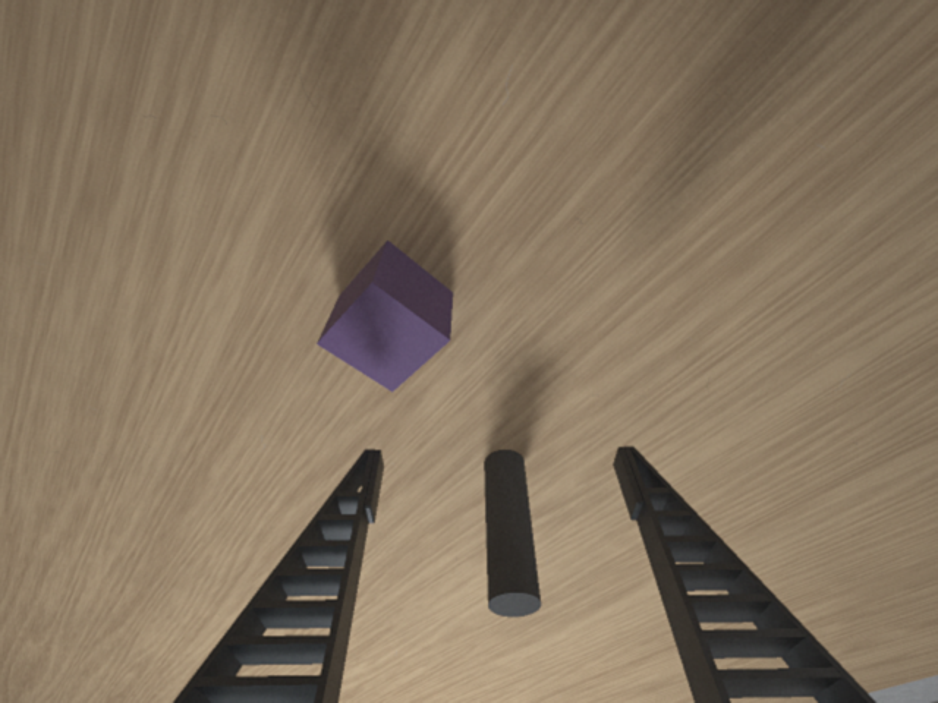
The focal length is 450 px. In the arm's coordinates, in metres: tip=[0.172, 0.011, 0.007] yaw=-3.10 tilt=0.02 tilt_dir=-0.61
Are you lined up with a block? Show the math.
Block: at (389, 318)
Going straight down, the gripper lands at: (492, 353)
Error right in the image ≈ -0.034 m
Error up in the image ≈ 0.035 m
Image right, in the arm's axes = (cos(yaw), sin(yaw)) = (cos(-3.10), sin(-3.10)) = (-0.999, -0.042)
Image up, in the arm's axes = (-sin(yaw), cos(yaw)) = (0.042, -0.999)
Move = error right · image right + error up · image up = -0.034 · (-0.999, -0.042) + 0.035 · (0.042, -0.999) = (0.035, -0.034) m
New position = tip + move = (0.172, 0.011) + (0.035, -0.034) = (0.207, -0.023) m
Distance to move = √(0.035² + (-0.034)²) = 0.049 m
Lined up (within 0.02 m)? 0.049 ≥ 0.02, so no
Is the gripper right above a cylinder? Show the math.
Cylinder: at (509, 536)
Going straight down, the gripper lands at: (492, 353)
Error right in the image ≈ 0.006 m
Error up in the image ≈ -0.057 m
Image right, in the arm's axes = (cos(yaw), sin(yaw)) = (cos(-3.10), sin(-3.10)) = (-0.999, -0.042)
Image up, in the arm's axes = (-sin(yaw), cos(yaw)) = (0.042, -0.999)
Move = error right · image right + error up · image up = 0.006 · (-0.999, -0.042) + (-0.057) · (0.042, -0.999) = (-0.008, 0.057) m
New position = tip + move = (0.172, 0.011) + (-0.008, 0.057) = (0.164, 0.068) m
Distance to move = √((-0.008)² + 0.057²) = 0.058 m
Lined up (within 0.02 m)? 0.058 ≥ 0.02, so no
